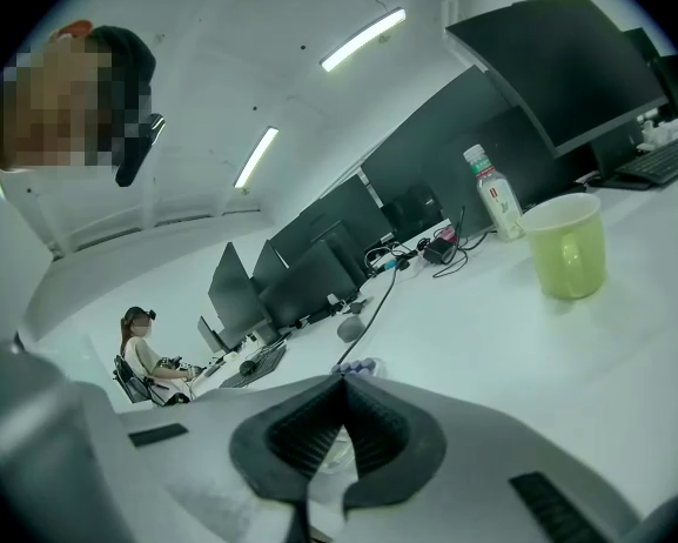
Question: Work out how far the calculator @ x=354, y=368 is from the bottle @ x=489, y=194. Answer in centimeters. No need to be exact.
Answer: 40cm

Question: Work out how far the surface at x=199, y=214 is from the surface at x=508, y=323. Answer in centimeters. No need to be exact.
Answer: 456cm

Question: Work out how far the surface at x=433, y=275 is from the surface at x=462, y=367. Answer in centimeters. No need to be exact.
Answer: 29cm

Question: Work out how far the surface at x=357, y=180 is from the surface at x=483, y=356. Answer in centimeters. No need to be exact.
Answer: 82cm

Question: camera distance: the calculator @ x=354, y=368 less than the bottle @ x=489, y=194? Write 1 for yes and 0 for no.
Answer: 1

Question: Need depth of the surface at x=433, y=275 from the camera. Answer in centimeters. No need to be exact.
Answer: It's roughly 40cm from the lens.

